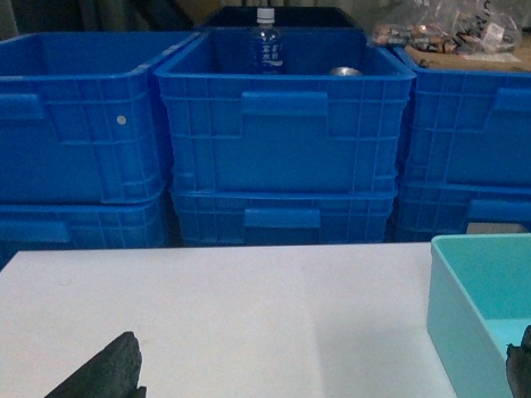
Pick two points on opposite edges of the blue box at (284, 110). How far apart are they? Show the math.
True size ≈ 29.0 cm
Edge pixels: (168, 110), (403, 110)
Apparent size = 403 - 168 = 235 px
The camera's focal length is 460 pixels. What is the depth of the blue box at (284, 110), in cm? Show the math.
Distance = focal length × true size / apparent size = 460 × 29.0 / 235 = 56.8 cm
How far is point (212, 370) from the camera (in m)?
0.424
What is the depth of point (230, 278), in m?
0.547
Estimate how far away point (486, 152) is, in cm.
63.5
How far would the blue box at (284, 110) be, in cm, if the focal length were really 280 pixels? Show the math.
Distance = focal length × true size / apparent size = 280 × 29.0 / 235 = 34.6 cm
